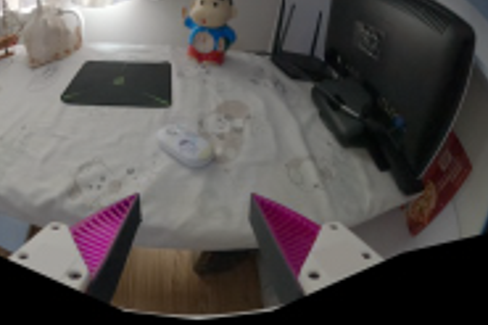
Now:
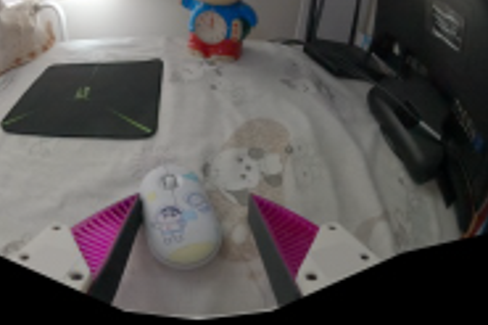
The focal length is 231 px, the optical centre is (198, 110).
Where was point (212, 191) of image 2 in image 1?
[204, 133]
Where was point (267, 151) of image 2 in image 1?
[235, 117]
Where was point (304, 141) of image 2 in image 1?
[259, 114]
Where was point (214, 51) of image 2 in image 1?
[206, 58]
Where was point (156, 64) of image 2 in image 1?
[167, 65]
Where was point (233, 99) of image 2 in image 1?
[216, 89]
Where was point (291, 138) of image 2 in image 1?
[250, 111]
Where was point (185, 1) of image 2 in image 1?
[187, 22]
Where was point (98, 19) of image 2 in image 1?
[112, 26]
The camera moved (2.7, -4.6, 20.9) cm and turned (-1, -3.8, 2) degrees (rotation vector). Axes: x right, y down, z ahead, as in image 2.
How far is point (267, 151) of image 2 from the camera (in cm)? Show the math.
Match in image 1: (235, 117)
Lens distortion: small
Corrected for the turn = (235, 117) rotated by (1, 3.8, -2) degrees = (251, 111)
Disparity in y = 111 − 151 = -40 px
Pixels from centre = 111 − 110 = 1 px
Depth = (focal length × move down − pixels from centre × move ahead) ÷ disparity = (231 × (-4.6) − 1 × 20.9) ÷ (-40) = (-1062.6 − 20.9) ÷ (-40) = -1083.5 ÷ (-40) = 27.1 cm
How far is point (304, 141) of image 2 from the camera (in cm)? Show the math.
Match in image 1: (259, 114)
Lens distortion: too large to triangulate
Depth by eye ≈ 27.9 cm
